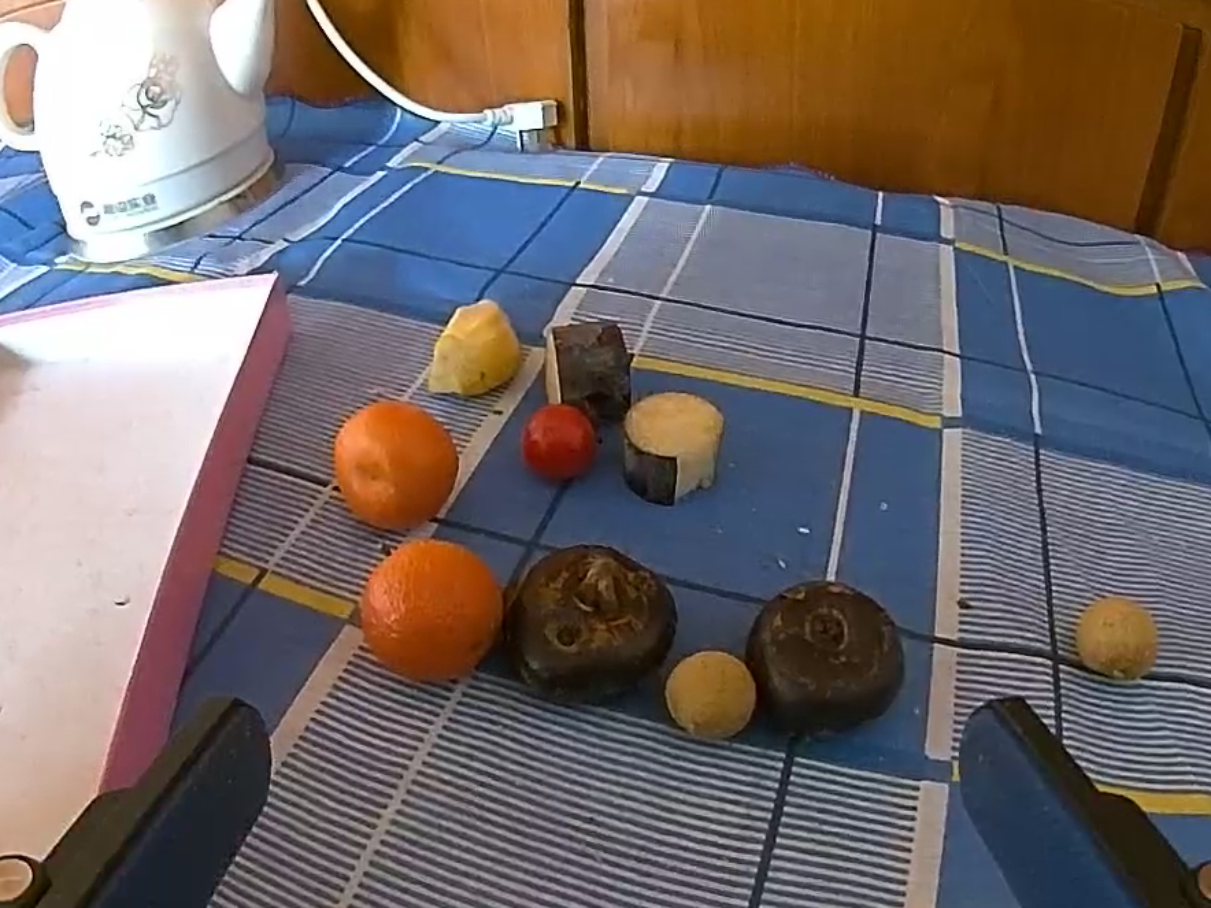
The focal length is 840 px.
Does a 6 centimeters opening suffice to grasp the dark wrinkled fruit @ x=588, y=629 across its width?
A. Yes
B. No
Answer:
A. Yes
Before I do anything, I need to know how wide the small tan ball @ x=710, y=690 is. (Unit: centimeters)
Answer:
2.3 centimeters
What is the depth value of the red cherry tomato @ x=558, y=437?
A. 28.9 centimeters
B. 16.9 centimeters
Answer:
A. 28.9 centimeters
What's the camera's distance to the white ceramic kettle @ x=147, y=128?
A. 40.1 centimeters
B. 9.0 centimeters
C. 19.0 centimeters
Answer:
A. 40.1 centimeters
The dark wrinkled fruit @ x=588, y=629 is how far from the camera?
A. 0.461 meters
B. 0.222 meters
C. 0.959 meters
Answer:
B. 0.222 meters
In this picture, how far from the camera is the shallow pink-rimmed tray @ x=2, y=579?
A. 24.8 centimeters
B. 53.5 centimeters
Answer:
A. 24.8 centimeters
